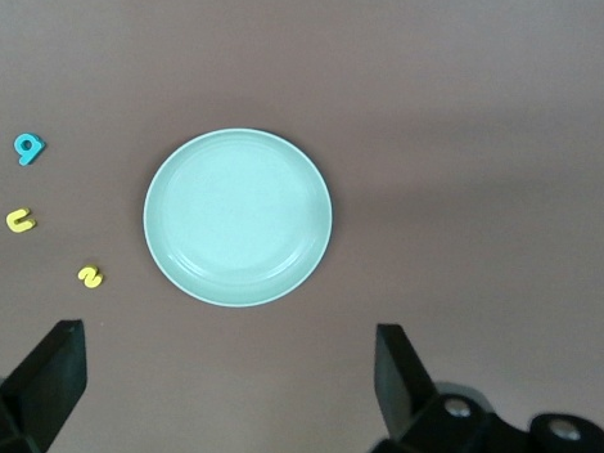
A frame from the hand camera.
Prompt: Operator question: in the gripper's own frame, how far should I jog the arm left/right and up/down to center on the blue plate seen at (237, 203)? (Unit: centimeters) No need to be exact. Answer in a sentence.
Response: The in-plane displacement from the gripper axis to the blue plate seen at (237, 203) amounts to 2 cm left and 4 cm down.

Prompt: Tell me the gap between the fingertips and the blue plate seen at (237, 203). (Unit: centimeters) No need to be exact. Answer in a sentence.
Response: Measured at the fingertips, my distance to the blue plate seen at (237, 203) is 38 cm.

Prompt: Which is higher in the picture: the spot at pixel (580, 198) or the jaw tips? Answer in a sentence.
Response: In the picture, the spot at pixel (580, 198) appears higher than the jaw tips.

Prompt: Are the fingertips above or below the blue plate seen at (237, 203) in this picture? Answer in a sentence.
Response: In the picture, the fingertips are below the blue plate seen at (237, 203).

